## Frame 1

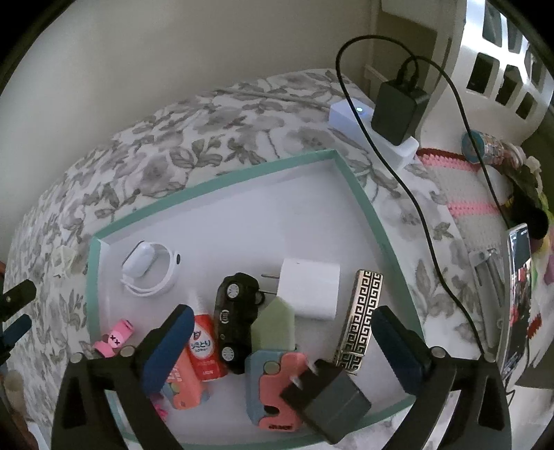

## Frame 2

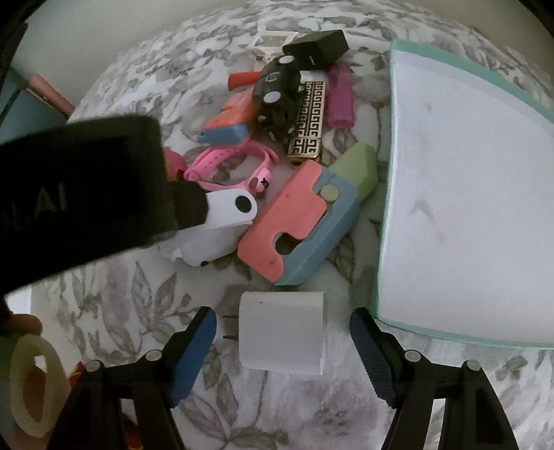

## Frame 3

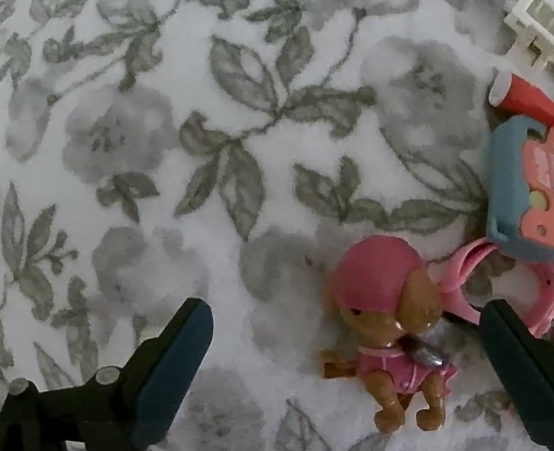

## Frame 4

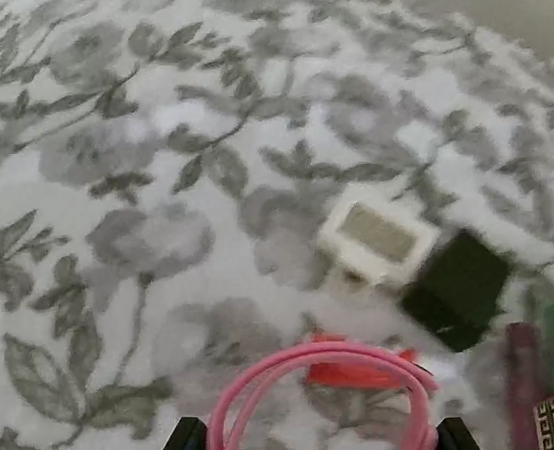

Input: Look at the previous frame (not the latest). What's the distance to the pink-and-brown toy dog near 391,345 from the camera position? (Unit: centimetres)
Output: 12.1 cm
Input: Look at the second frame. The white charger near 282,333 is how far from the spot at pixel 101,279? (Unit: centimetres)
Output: 19.8 cm
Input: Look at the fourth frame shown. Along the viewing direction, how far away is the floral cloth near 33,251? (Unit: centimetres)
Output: 21.7 cm
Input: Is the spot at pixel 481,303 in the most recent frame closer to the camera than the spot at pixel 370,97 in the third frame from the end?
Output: no
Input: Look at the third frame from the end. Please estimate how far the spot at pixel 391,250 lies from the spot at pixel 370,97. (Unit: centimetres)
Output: 12.7 cm
